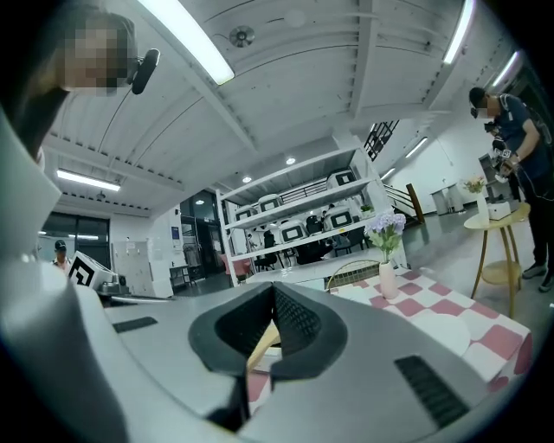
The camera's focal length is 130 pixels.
| pixel <209, 147> vs pixel <202, 231> closest | pixel <209, 147> |
| camera depth of pixel <332, 118> | 184 centimeters |
| range to pixel <170, 199> | 291 centimeters |
| depth gap pixel <282, 141> vs pixel <241, 189> | 48 centimeters |
| pixel <197, 143> z-depth | 178 centimeters |
